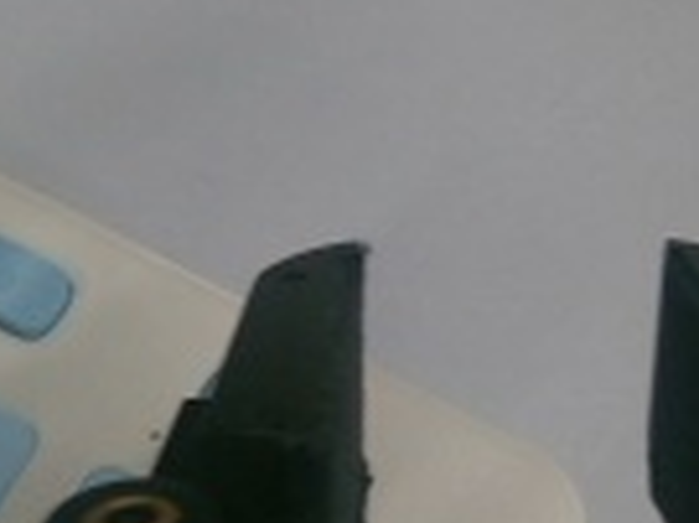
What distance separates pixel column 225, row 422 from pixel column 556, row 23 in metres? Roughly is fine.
0.18
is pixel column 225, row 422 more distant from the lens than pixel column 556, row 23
nope
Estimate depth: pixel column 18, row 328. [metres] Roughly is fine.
0.16
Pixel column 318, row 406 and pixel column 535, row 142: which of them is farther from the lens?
pixel column 535, row 142
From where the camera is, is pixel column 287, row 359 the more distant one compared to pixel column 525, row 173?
nope
